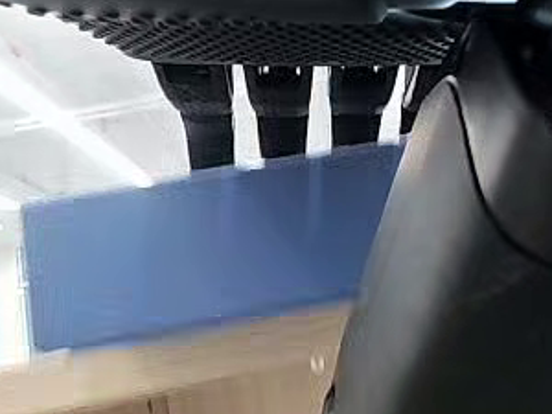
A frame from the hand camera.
point (282, 192) compared to point (378, 396), nearer:
Point (378, 396).
lens-to-point (140, 368) distance:
12.9 cm.
farther of point (446, 179) and point (102, 391):
Point (102, 391).
point (98, 291) distance from lens:
12.9 cm.
point (295, 188) camera range:
12.3 cm.
real distance point (140, 368) to point (98, 291):
1.9 cm.
point (295, 188) to point (378, 396) straight line:
5.3 cm.
estimated 3D distance, point (446, 179) to point (102, 391):
9.7 cm.
